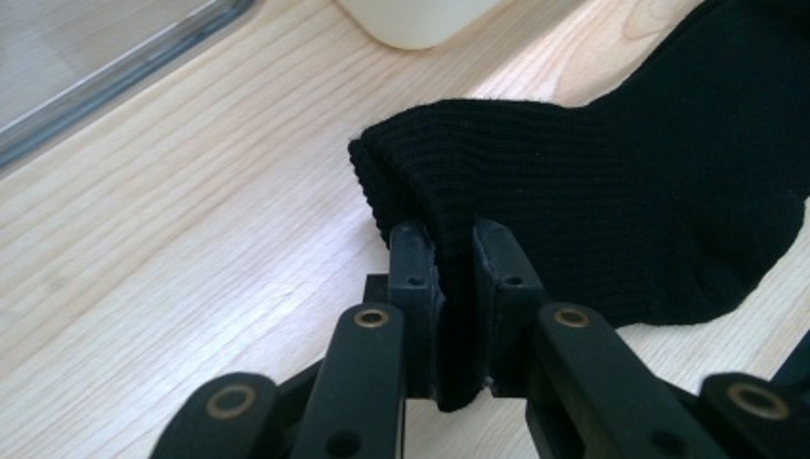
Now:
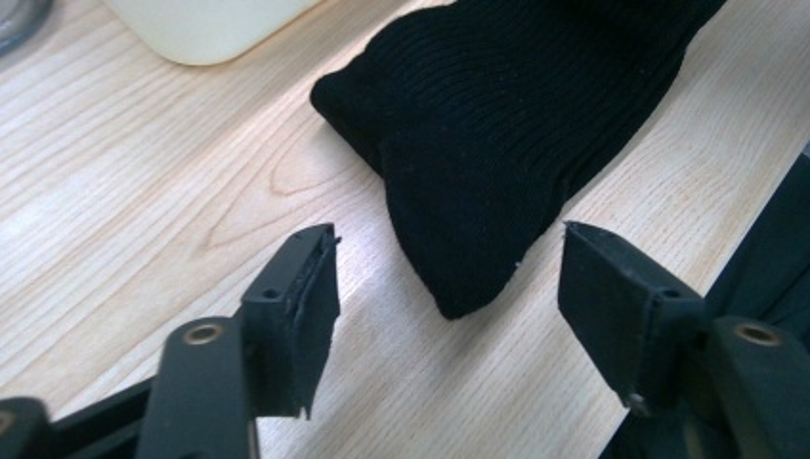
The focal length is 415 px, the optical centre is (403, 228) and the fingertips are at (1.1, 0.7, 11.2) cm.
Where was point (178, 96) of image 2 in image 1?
[386, 76]
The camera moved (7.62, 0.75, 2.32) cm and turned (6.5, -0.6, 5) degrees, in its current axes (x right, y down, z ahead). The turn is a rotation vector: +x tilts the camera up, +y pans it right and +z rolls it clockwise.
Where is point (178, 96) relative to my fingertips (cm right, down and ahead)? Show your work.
Match in image 1: (386, 76)
Lens distortion: small
Corrected for the turn = (386, 76) rotated by (-6.5, 0.6, -5) degrees = (380, 129)
Disparity in x = 380 - 178 = 202 px
Pixels from centre = 380 - 403 = -23 px
Depth = (focal length × move right - pixels from centre × move ahead) / disparity = (415 × 7.62 - (-23) × 2.32) / 202 = (3162.3 - (-53.36)) / 202 = 3215.66 / 202 = 15.9 cm
Right of the camera = (x - centre x) × depth / focal length = (178 - 403) × 15.9 / 415 = -8.6 cm
Down from the camera = (y - centre y) × depth / focal length = (96 - 228) × 15.9 / 415 = -5.1 cm
Offset = (right, down, depth) - fingertips = (-8.6, -5.1, 15.9) - (1.1, 0.7, 11.2) = (-9.7, -5.8, 4.7) cm
Between the fingers? no
